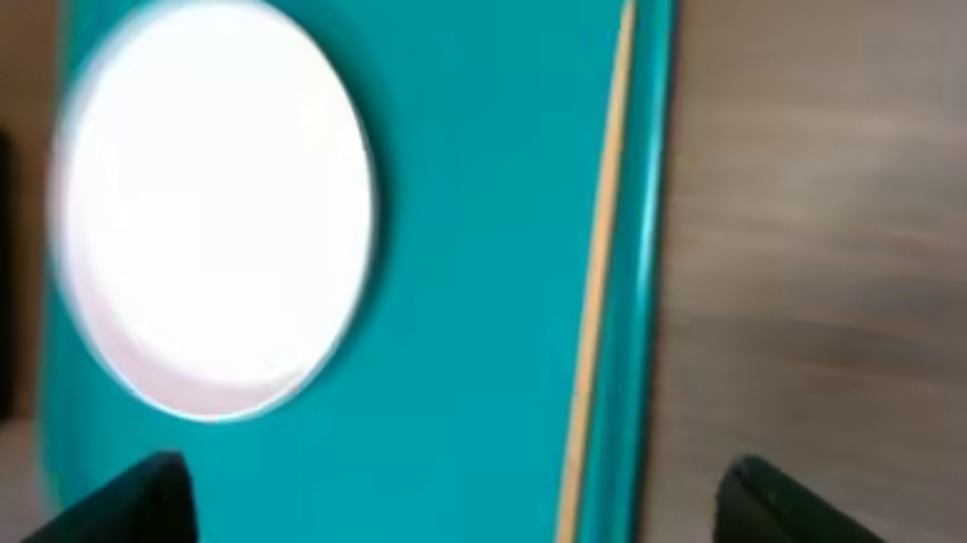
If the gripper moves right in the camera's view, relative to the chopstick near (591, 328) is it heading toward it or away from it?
toward it
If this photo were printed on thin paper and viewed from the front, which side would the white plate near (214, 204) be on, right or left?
left
